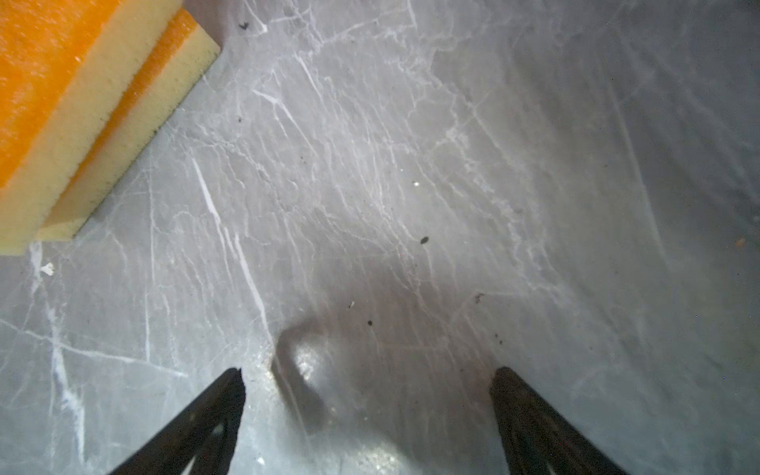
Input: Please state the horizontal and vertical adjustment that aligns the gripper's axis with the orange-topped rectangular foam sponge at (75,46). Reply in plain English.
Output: The planar move that aligns the end effector with the orange-topped rectangular foam sponge at (75,46) is 9.8cm left and 9.9cm up.
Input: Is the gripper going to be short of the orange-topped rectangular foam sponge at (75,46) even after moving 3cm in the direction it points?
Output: yes
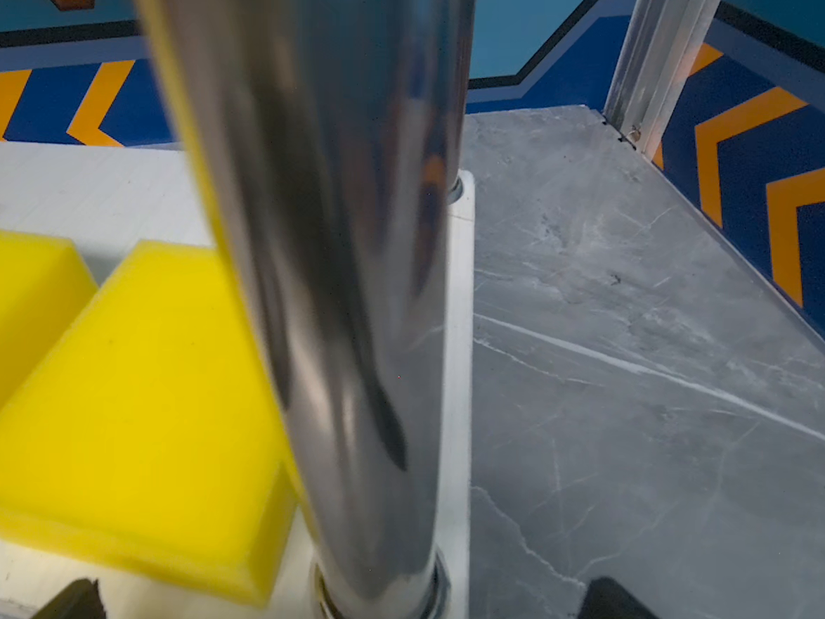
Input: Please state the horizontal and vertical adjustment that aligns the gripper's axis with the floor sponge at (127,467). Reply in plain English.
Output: The planar move that aligns the end effector with the floor sponge at (127,467) is 4.6cm left and 1.7cm up.
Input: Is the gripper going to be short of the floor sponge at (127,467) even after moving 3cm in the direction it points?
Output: no
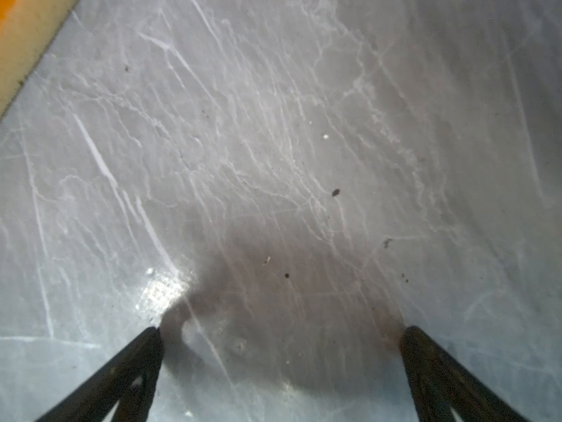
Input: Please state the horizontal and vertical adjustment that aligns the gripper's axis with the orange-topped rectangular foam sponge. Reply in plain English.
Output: The planar move that aligns the end effector with the orange-topped rectangular foam sponge is 9.6cm left and 10.1cm up.
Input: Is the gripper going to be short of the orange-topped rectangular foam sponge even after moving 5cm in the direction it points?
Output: no
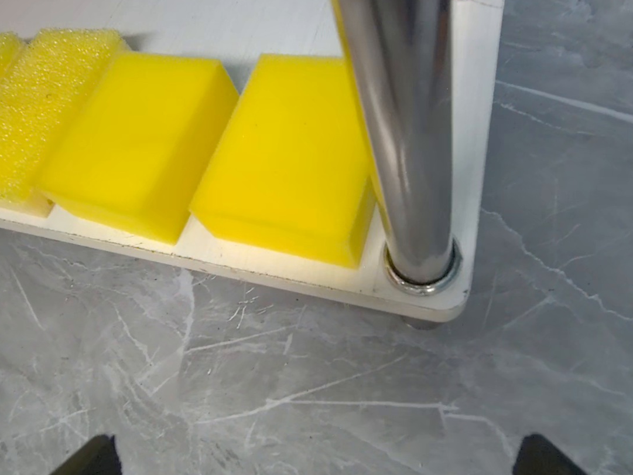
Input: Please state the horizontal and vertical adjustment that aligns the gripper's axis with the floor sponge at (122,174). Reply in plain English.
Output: The planar move that aligns the end effector with the floor sponge at (122,174) is 8.7cm left and 2.9cm up.
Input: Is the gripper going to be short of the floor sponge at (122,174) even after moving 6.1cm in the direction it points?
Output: yes
